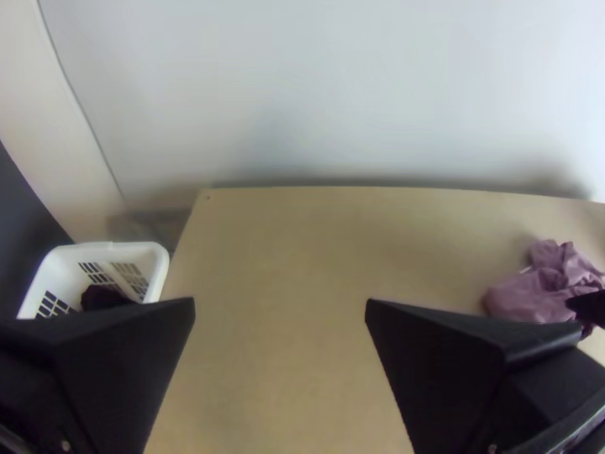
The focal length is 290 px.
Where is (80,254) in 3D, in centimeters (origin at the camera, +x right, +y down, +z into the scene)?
(-48.4, 5.8, 49.7)

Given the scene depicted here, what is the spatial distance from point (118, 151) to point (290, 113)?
482 millimetres

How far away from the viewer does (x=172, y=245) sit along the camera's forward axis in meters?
0.934

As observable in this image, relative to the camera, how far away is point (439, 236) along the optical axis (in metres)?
0.438

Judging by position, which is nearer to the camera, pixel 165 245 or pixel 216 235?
pixel 216 235

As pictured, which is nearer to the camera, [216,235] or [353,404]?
[353,404]

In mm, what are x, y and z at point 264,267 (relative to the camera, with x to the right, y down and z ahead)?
(-57, 61, 428)

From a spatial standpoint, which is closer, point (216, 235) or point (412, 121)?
point (216, 235)

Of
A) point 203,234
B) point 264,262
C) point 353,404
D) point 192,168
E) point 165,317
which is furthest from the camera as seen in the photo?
point 192,168

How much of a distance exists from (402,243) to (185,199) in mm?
593

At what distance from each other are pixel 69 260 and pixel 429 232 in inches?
29.71

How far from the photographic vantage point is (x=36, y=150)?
0.661 meters

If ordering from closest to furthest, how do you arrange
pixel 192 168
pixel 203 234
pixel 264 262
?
pixel 264 262 → pixel 203 234 → pixel 192 168

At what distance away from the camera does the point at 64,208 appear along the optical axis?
0.878 meters

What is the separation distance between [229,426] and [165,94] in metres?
0.621

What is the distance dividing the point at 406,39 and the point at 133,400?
0.575m

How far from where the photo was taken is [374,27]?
410 mm

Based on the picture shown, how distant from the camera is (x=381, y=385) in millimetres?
298

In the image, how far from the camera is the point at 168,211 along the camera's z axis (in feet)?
2.661

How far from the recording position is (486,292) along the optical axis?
360 millimetres

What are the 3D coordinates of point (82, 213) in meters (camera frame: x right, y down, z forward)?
(-0.845, -0.055, 0.887)

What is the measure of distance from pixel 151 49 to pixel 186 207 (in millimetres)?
457

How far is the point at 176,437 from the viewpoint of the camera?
0.260 meters
